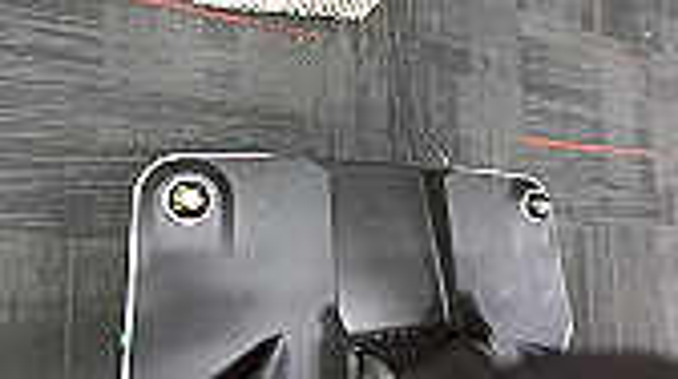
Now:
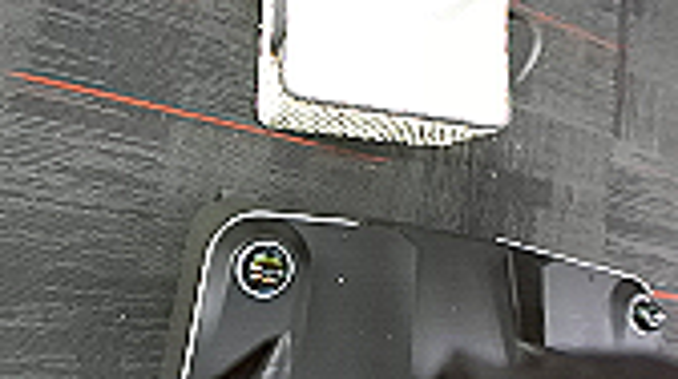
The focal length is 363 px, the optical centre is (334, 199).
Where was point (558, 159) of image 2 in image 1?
[472, 30]
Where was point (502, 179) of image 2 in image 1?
[423, 49]
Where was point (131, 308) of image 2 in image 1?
[95, 172]
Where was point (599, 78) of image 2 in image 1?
out of view
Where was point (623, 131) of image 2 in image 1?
[527, 3]
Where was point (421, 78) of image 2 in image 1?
out of view
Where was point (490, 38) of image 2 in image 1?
out of view
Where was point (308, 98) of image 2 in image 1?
out of view
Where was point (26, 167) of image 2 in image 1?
out of view
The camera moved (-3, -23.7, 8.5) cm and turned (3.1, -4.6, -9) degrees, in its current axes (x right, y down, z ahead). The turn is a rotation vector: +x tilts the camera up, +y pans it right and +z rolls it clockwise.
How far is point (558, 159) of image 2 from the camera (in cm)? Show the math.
In image 1: (472, 30)
Lens distortion: small
Without the rotation = (472, 30) rotated by (-3.1, 4.6, 9) degrees = (527, 74)
Disparity in y = 74 − 159 = -85 px
Pixels from centre = 74 − 199 = -125 px
Depth = (focal length × move down − pixels from centre × move ahead) ÷ disparity = (363 × (-23.7) − (-125) × 8.5) ÷ (-85) = (-8603.1 − (-1062.5)) ÷ (-85) = -7540.6 ÷ (-85) = 88.7 cm
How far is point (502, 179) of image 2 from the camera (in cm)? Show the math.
In image 1: (423, 49)
Lens distortion: small
Without the rotation = (423, 49) rotated by (-3.1, 4.6, 9) degrees = (474, 86)
Disparity in y = 86 − 179 = -93 px
Pixels from centre = 86 − 199 = -113 px
Depth = (focal length × move down − pixels from centre × move ahead) ÷ disparity = (363 × (-23.7) − (-113) × 8.5) ÷ (-93) = (-8603.1 − (-960.5)) ÷ (-93) = -7642.6 ÷ (-93) = 82.2 cm
